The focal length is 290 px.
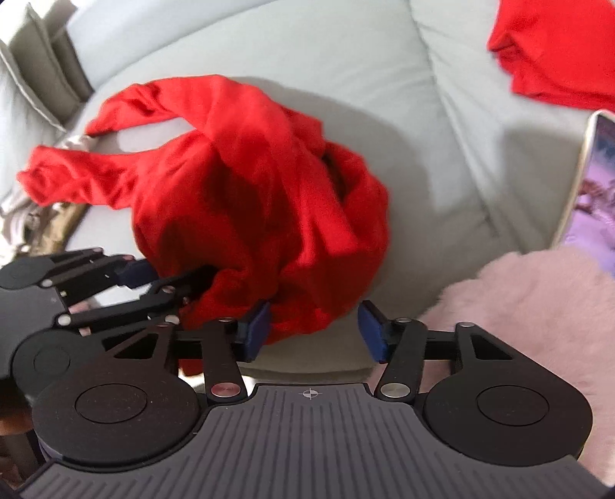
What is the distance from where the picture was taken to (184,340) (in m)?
0.08

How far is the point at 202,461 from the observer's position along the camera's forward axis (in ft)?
0.12

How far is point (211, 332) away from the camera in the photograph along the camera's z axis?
8.7 cm

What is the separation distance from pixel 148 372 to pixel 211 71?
0.52 m

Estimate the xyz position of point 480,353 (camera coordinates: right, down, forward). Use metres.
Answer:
(0.055, 0.033, 0.078)

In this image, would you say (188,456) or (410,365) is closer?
(188,456)

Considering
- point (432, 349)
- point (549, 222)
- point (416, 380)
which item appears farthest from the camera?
point (549, 222)

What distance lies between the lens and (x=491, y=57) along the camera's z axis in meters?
0.21

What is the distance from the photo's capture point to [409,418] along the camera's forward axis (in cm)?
4.8

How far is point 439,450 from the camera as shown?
39mm

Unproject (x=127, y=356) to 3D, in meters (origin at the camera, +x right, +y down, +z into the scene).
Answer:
(-0.057, 0.032, 0.069)

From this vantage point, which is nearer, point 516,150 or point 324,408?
point 324,408

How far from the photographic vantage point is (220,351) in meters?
0.07

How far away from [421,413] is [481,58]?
348 mm

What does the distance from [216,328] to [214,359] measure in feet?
0.07

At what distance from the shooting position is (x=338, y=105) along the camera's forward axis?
0.30m

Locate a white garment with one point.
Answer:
(15,219)

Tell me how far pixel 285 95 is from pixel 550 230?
341 millimetres
